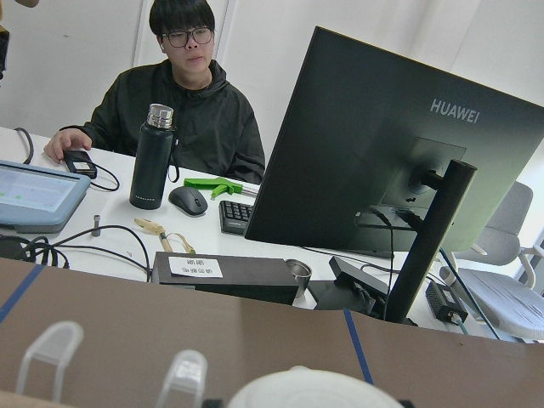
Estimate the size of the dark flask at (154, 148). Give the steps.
True size ≈ 23.1 cm
Endpoints: (145, 209), (161, 104)
Size in the image = sqrt((161 - 145)^2 + (209 - 104)^2) = 106 px
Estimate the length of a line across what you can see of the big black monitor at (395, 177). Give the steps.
True size ≈ 31.3 cm
Endpoints: (370, 250), (434, 68)
Size in the image = sqrt((434 - 370)^2 + (250 - 68)^2) = 193 px
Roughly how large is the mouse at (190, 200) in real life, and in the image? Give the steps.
True size ≈ 9.4 cm
Endpoints: (173, 189), (205, 210)
Size in the image = sqrt((205 - 173)^2 + (210 - 189)^2) = 38 px
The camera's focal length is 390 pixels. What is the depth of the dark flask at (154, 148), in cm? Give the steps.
Distance from the camera = focal length * true size / size in the image = 390 * 23.1 / 106 = 85.0 cm
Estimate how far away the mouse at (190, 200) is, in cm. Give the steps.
Distance from the camera = focal length * true size / size in the image = 390 * 9.4 / 38 = 96.5 cm
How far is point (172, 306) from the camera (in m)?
0.471
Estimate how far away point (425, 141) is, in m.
0.608
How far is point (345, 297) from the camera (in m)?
0.708
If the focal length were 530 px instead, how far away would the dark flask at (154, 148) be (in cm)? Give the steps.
Distance from the camera = focal length * true size / size in the image = 530 * 23.1 / 106 = 115.5 cm
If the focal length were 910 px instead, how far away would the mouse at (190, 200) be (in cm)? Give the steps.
Distance from the camera = focal length * true size / size in the image = 910 * 9.4 / 38 = 225.1 cm
